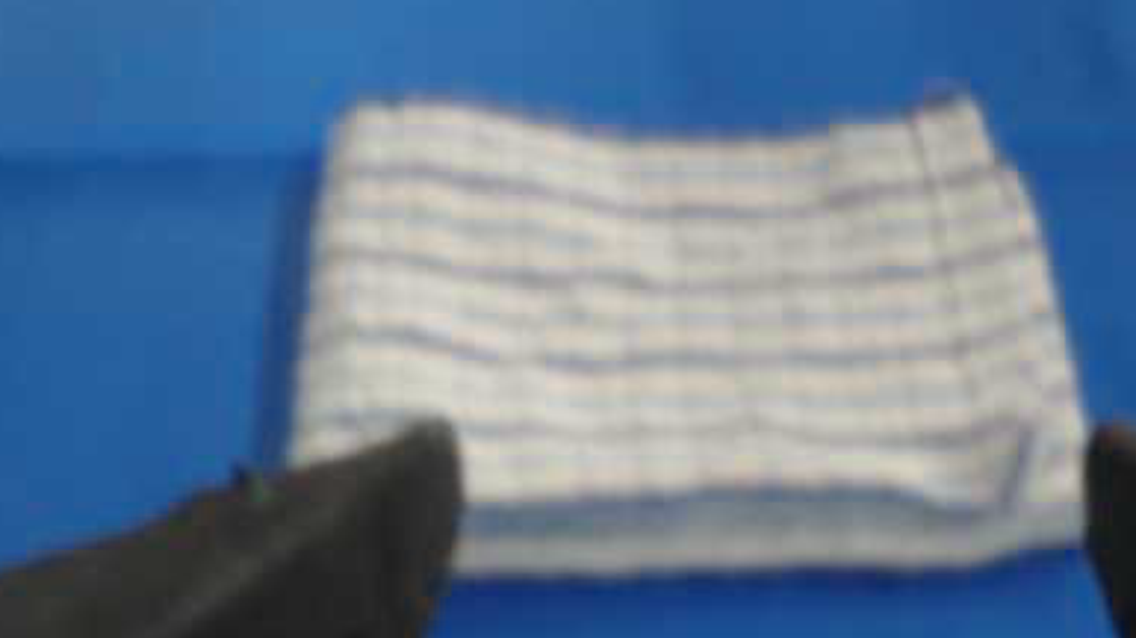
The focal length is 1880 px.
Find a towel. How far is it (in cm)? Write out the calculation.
Pixel: (688, 341)
Edges: (301, 339), (1063, 335)
Apparent size = sqrt((1063 - 301)^2 + (339 - 335)^2) = 762 px
Physical size: about 19.2 cm
Distance = focal length * physical size / apparent size = 1880 * 19.2 / 762 = 47.4 cm
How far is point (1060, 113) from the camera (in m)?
0.55
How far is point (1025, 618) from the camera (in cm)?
43.4
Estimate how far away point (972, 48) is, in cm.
57.0
